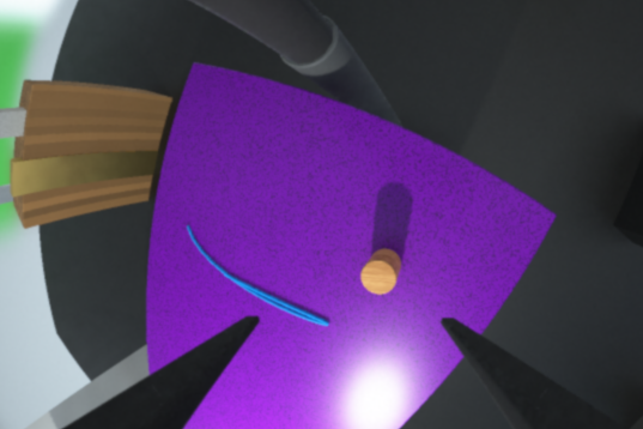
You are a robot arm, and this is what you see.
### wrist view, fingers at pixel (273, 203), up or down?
up

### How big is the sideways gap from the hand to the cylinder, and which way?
36 millimetres to the right

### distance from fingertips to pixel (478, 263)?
282 millimetres

